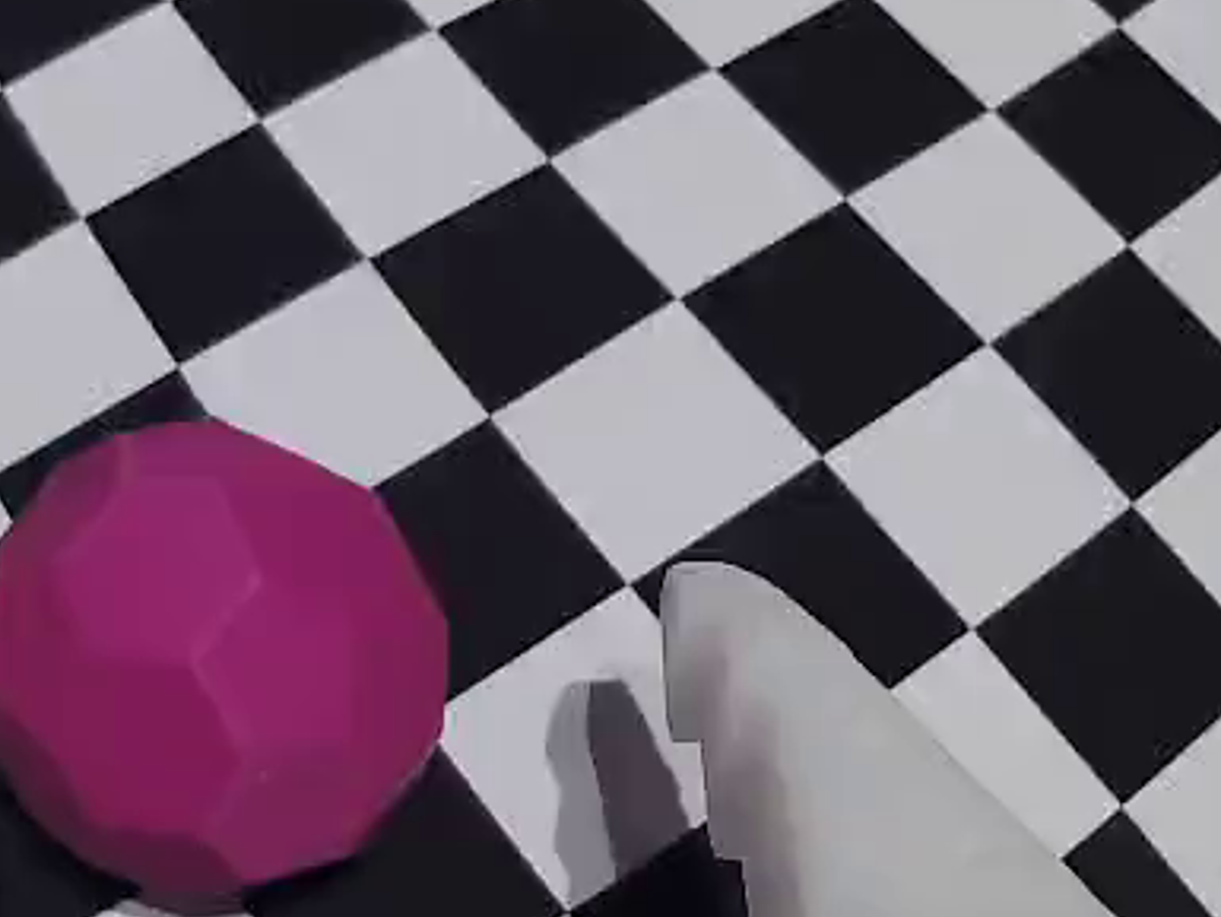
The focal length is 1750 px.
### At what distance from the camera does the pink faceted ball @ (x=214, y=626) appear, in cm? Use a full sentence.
From the viewpoint of this photo, the pink faceted ball @ (x=214, y=626) is 10.5 centimeters away.

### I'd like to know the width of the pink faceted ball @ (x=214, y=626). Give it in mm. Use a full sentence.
The real width of the pink faceted ball @ (x=214, y=626) is roughly 32 millimeters.

